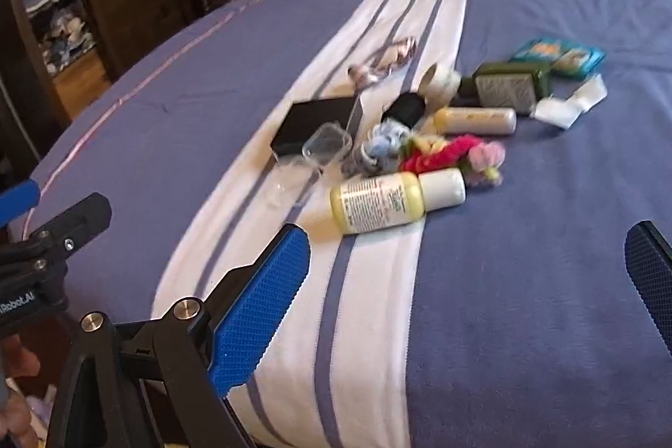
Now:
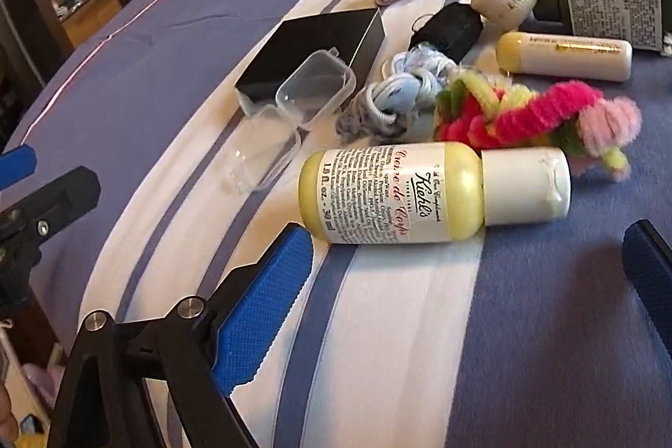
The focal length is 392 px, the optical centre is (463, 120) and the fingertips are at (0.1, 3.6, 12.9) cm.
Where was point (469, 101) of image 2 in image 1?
[415, 149]
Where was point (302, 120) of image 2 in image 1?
[319, 165]
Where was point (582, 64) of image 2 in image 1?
[482, 125]
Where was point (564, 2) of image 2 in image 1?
[476, 86]
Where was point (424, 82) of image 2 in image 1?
[391, 141]
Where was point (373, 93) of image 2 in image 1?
[364, 148]
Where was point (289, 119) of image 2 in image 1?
[311, 165]
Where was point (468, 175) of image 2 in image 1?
[415, 188]
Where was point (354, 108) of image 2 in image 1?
[352, 157]
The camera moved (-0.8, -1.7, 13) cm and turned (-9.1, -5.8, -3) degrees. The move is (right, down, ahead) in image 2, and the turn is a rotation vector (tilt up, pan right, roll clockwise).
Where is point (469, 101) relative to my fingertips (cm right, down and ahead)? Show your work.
In image 1: (415, 149)
Lens distortion: small
Corrected for the turn = (415, 149) rotated by (9.1, 5.8, 3) degrees = (455, 85)
Parallax in y = 85 - 101 = -16 px
Pixels from centre = 85 - 120 = -35 px
Depth = (focal length * move down - pixels from centre * move ahead) / parallax = (392 * (-1.7) - (-35) * 13) / (-16) = (-666.4 - (-455)) / (-16) = -211.4 / (-16) = 13.2 cm
Right of the camera = (x - centre x) * depth / focal length = (469 - 463) * 13.2 / 392 = 0.2 cm
Down from the camera = (y - centre y) * depth / focal length = (101 - 120) * 13.2 / 392 = -0.6 cm
From the fingertips = (right, down, depth) - fingertips = (0.2, -0.6, 13.2) - (0.1, 3.6, 12.9) = (0.1, -4.2, 0.3) cm
Is that point where the fingertips would close? no
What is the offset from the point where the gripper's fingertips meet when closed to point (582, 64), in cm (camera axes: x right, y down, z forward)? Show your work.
In image 1: (482, 125)
Lens distortion: too large to triangulate
Estimated depth: about 17.5 cm
Right of the camera: about 5.6 cm
Down from the camera: about -2.6 cm
From the fingertips = (right, down, depth) - fingertips = (5.6, -2.6, 17.5) - (0.1, 3.6, 12.9) = (5.5, -6.2, 4.6) cm
Is that point where the fingertips would close? no
